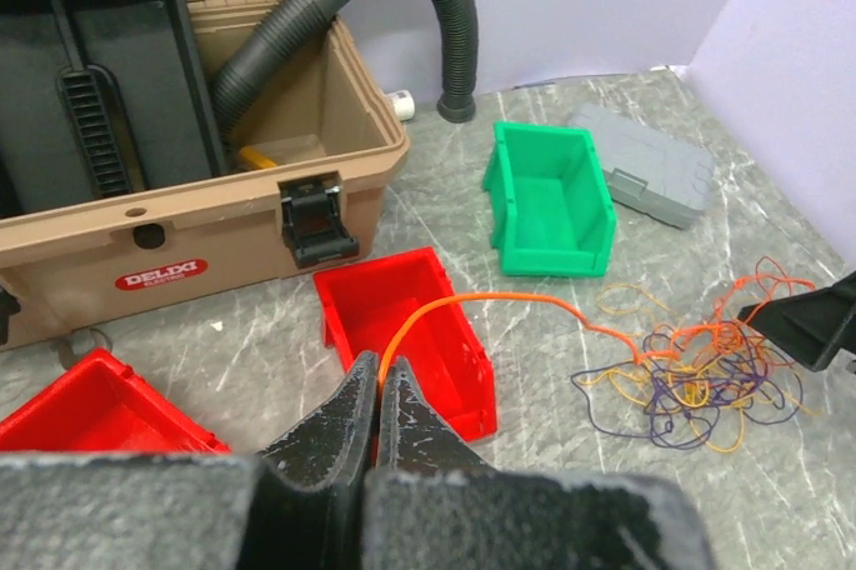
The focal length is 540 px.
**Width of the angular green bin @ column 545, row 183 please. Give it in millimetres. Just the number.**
130

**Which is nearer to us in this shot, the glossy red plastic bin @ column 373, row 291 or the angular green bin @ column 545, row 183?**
glossy red plastic bin

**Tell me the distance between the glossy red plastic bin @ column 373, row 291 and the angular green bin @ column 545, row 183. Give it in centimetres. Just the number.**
30.5

